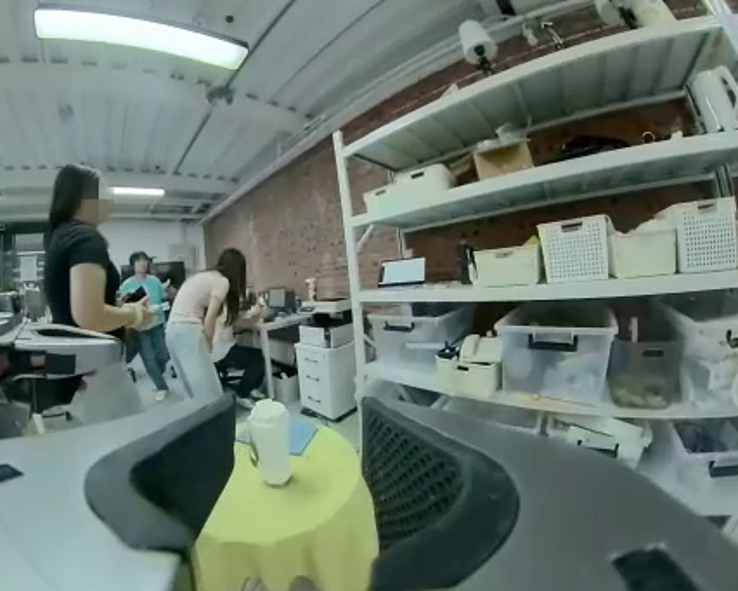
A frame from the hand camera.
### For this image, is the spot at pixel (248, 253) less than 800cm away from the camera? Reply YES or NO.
YES

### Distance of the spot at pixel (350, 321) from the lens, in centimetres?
210.7cm

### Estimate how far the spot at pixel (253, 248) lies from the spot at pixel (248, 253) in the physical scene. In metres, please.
0.186m

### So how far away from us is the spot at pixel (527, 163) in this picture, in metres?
0.992m

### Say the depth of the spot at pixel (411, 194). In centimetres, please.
127.1cm

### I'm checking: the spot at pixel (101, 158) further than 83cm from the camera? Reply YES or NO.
YES

